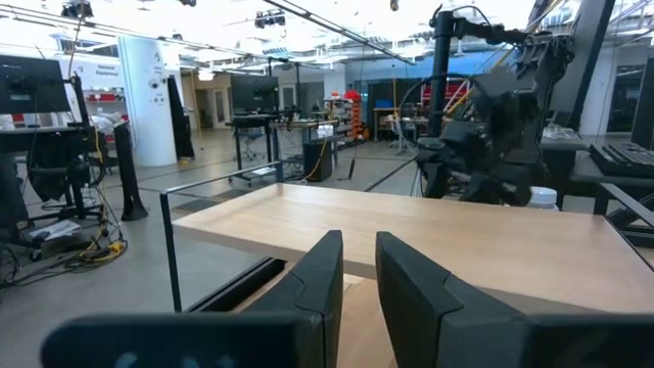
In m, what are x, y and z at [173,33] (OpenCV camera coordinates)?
(-2.005, -1.968, 4.200)

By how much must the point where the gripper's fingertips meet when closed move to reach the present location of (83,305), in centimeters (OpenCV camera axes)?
(-128.5, 59.2, 158.3)

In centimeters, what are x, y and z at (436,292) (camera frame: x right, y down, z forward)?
(2.1, 2.1, 6.5)

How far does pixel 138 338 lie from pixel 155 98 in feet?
14.428

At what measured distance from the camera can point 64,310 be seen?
1663mm

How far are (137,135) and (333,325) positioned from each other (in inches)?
175.05

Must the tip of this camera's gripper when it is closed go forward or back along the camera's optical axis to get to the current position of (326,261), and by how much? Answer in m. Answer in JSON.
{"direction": "back", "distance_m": 0.029}

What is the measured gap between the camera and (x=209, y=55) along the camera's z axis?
4.385 metres

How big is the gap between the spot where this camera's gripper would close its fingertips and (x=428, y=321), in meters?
0.048

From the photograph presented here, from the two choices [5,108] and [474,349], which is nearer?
[474,349]

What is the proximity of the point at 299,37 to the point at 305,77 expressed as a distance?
49.9cm

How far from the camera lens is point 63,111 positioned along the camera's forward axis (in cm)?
256.2

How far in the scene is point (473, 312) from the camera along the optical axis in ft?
0.188

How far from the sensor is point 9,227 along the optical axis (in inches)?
83.94

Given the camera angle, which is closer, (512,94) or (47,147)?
(512,94)

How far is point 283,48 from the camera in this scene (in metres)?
4.383

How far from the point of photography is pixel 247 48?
439.5 cm

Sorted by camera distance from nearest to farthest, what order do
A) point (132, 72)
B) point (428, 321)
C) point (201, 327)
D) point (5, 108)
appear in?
point (201, 327) → point (428, 321) → point (5, 108) → point (132, 72)

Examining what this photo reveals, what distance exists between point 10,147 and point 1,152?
2.26 inches

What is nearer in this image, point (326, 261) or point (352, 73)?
point (326, 261)

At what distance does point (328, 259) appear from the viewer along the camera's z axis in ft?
0.270

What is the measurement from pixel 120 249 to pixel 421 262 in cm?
260.4

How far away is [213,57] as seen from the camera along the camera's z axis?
14.438 feet

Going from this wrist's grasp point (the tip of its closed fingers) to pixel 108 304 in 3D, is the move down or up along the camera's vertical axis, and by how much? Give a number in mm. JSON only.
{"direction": "down", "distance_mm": 586}

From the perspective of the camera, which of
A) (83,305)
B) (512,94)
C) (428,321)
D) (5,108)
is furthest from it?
(5,108)

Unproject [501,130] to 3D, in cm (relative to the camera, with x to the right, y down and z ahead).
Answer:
(24.3, -8.0, 46.7)

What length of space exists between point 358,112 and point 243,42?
1785mm
